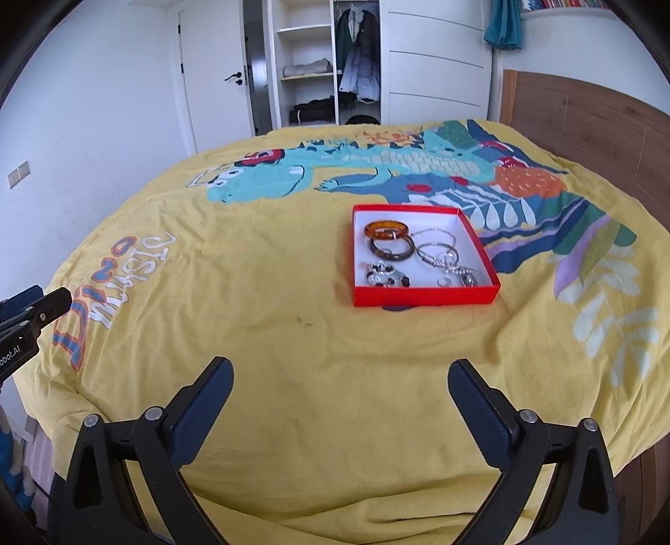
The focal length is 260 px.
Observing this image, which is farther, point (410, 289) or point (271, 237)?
point (271, 237)

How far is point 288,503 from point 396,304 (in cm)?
26.4

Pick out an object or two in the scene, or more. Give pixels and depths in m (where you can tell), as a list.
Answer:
- open wardrobe (330, 63)
- red tray (423, 294): 0.313 m
- dark bangle (391, 249)
- wooden headboard (586, 122)
- yellow bedspread (260, 318): 0.325 m
- white door (213, 84): 1.422 m

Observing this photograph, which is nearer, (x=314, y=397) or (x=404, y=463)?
(x=404, y=463)

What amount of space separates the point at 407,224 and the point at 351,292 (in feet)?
0.658

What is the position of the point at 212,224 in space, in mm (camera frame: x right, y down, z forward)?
(-283, -135, 510)

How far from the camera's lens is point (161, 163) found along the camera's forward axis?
1.682m

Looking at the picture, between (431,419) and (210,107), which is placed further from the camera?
(210,107)

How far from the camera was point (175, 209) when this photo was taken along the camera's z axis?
587 mm

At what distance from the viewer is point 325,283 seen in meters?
0.366

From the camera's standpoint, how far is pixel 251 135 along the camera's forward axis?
5.508ft

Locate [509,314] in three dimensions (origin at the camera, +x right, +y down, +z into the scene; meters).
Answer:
(0.233, 0.039, 0.301)

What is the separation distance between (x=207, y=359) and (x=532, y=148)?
1.129m

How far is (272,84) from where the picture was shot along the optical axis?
47.64 inches

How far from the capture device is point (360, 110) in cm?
157.0

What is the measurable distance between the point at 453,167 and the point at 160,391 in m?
0.880

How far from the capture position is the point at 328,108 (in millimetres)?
1445

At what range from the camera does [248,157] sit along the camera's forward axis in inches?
34.36
